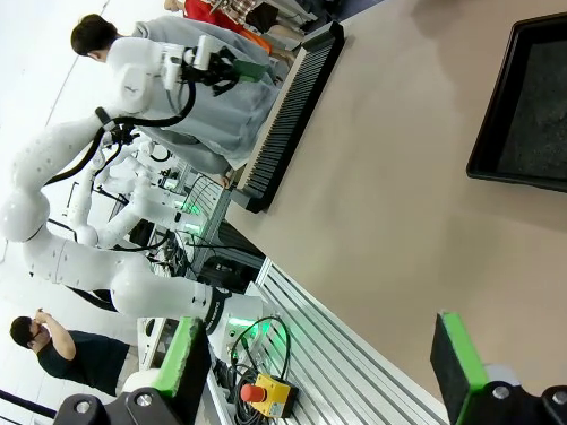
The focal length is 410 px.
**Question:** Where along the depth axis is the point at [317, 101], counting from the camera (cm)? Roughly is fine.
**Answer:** approx. 88 centimetres

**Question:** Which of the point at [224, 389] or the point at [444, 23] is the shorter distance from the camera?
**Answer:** the point at [444, 23]

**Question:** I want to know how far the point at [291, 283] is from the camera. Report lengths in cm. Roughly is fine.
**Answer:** approx. 101 centimetres

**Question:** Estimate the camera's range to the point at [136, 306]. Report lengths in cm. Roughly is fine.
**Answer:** approx. 91 centimetres

